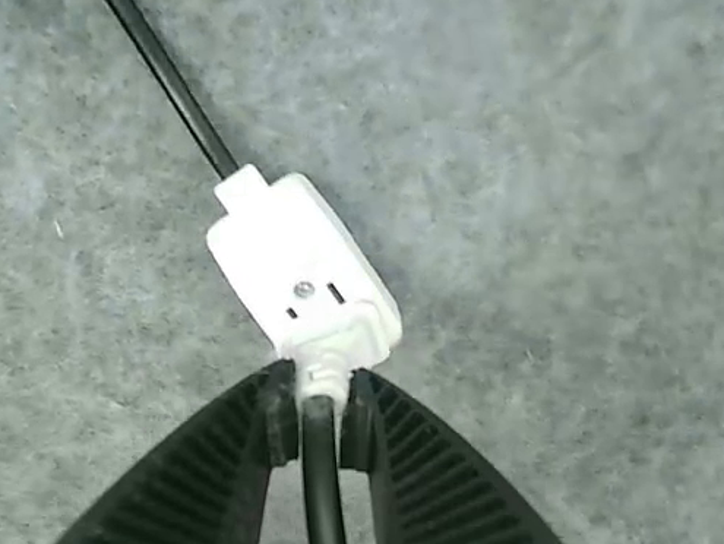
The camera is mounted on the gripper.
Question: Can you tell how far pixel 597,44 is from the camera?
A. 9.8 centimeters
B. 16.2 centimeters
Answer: B

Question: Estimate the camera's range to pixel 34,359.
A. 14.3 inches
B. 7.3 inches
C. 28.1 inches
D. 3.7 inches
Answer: B

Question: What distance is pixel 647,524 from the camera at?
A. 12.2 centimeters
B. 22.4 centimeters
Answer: B

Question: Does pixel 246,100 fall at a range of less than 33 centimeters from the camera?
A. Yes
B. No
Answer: A

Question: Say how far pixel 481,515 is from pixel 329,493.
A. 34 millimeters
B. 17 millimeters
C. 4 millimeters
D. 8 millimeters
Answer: A

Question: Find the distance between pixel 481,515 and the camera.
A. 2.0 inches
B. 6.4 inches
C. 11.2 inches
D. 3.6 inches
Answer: D

